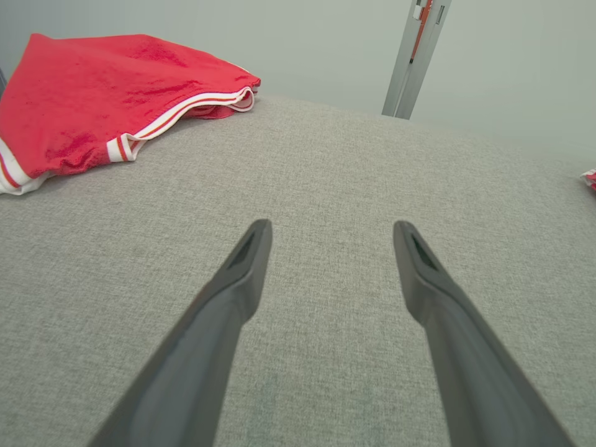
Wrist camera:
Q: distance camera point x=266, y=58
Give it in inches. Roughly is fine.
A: 28
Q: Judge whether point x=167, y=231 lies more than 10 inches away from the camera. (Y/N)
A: N
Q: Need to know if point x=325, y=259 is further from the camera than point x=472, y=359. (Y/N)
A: Y
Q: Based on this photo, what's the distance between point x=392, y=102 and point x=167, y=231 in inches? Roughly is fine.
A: 27
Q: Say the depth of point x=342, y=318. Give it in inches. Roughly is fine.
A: 7
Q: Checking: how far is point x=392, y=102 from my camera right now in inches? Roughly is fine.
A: 29
